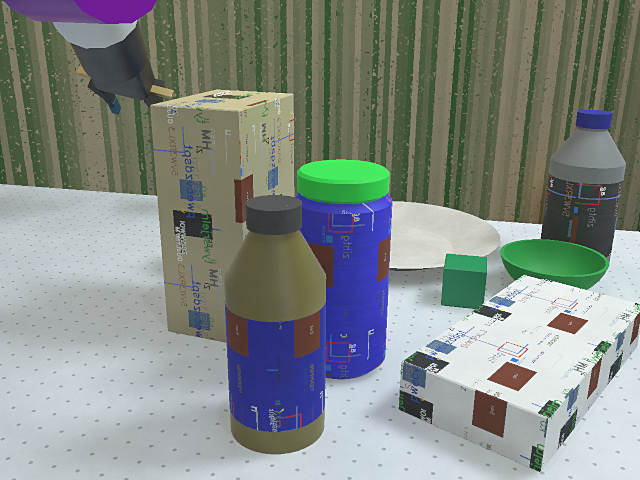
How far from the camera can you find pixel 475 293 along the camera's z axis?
543 millimetres

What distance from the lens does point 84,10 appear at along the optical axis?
0.500 meters

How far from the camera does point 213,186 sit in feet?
1.482

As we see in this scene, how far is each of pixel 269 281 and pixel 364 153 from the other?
270.2 centimetres

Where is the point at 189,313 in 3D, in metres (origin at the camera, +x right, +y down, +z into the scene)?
(-0.098, 0.055, 0.494)

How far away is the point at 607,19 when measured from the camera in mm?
3010

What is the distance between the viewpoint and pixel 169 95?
0.720 meters

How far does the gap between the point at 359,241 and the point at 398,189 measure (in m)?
2.715

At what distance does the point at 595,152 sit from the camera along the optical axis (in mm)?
591

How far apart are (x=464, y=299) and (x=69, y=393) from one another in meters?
0.311

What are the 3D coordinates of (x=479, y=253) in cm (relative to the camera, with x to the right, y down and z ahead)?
(15.1, 1.3, 62.4)

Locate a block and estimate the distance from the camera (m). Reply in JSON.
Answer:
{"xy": [464, 281], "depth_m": 0.542}

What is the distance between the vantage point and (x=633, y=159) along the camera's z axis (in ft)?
10.758

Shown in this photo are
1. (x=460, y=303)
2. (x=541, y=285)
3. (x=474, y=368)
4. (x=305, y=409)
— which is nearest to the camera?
(x=305, y=409)

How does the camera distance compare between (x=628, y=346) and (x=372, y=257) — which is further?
(x=628, y=346)

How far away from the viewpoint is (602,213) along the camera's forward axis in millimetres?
602

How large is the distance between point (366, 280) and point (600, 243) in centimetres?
30.3

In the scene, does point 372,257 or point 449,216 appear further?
point 449,216

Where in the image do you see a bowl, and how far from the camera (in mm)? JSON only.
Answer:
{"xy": [554, 262], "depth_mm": 615}
